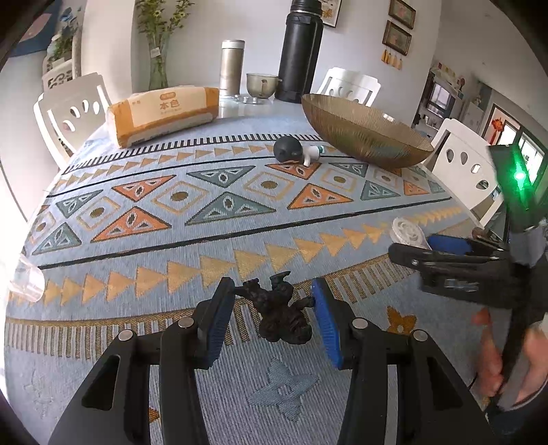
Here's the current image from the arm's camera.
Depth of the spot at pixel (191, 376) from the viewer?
52 mm.
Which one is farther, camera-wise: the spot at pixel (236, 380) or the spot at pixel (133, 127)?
The spot at pixel (133, 127).
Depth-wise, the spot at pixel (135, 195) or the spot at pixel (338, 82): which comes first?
The spot at pixel (135, 195).
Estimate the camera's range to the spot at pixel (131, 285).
127 mm.
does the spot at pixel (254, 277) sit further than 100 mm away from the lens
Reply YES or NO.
YES.
